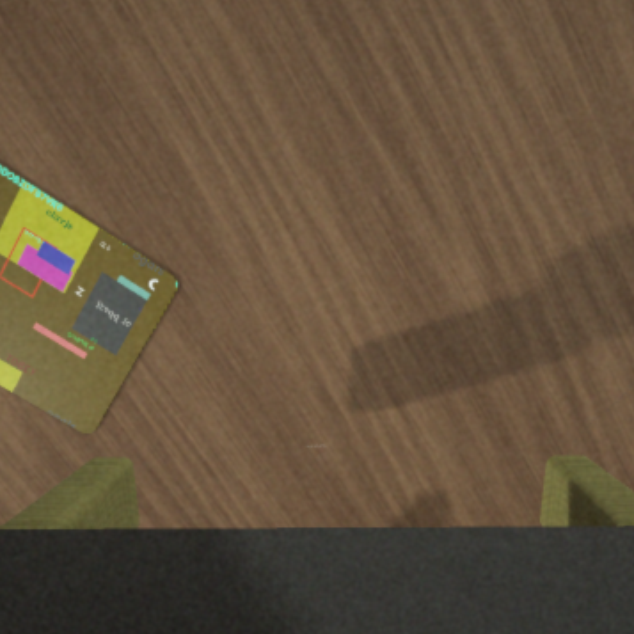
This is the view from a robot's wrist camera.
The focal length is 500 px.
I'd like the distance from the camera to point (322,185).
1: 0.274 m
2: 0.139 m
2
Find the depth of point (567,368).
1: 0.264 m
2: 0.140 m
2
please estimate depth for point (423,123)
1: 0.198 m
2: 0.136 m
2
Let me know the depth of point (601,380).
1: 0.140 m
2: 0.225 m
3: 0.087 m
1
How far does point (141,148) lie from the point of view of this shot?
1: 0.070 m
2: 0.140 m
2
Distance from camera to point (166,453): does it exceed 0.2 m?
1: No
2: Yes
1
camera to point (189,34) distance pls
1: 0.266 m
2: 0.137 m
2
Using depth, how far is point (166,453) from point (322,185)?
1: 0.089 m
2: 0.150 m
1
